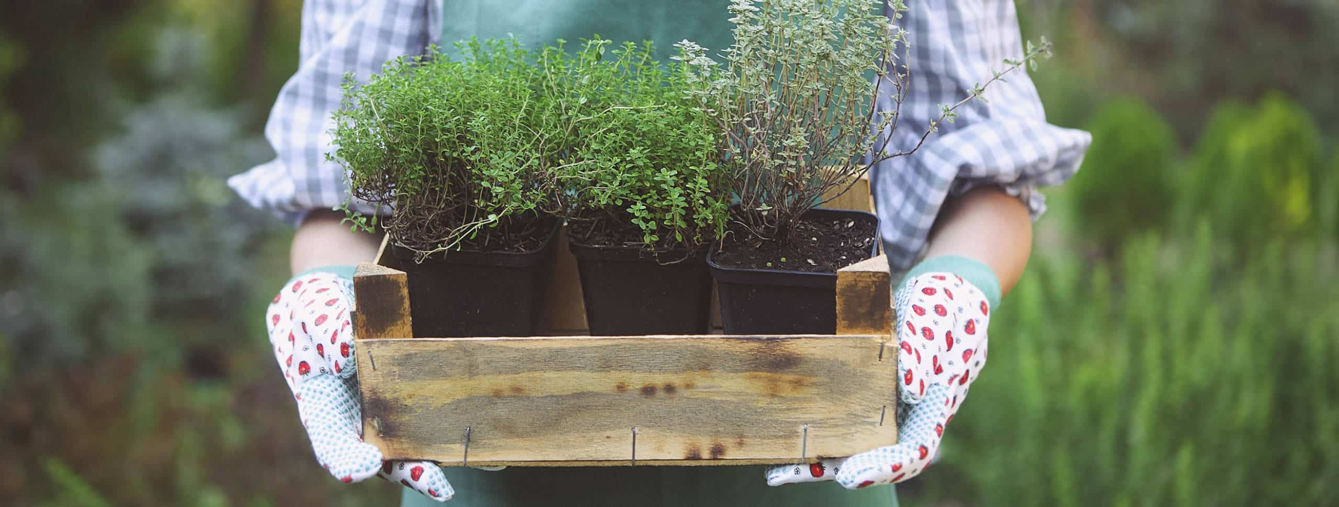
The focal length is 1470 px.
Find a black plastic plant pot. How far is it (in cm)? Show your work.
Location: (781, 295)
Endpoints: (721, 314), (877, 254)
Span in the image = sqrt((877 - 721)^2 + (314 - 254)^2) = 167 px
Actual span: about 10.0 cm
Depth = focal length * actual span / span in the image = 1470 * 10.0 / 167 = 88.0 cm
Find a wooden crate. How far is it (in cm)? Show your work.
Location: (627, 387)
Endpoints: (362, 387), (896, 391)
Span in the image = sqrt((896 - 362)^2 + (391 - 387)^2) = 534 px
Actual span: about 31.1 cm
Depth = focal length * actual span / span in the image = 1470 * 31.1 / 534 = 85.6 cm
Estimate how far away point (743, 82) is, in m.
0.863
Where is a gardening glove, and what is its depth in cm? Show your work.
Location: (921, 371)
Endpoints: (852, 488), (980, 264)
Span in the image = sqrt((980 - 852)^2 + (488 - 264)^2) = 258 px
Actual span: about 15.7 cm
Depth = focal length * actual span / span in the image = 1470 * 15.7 / 258 = 89.5 cm
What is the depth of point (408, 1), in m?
1.039
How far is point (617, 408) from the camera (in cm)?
86.1
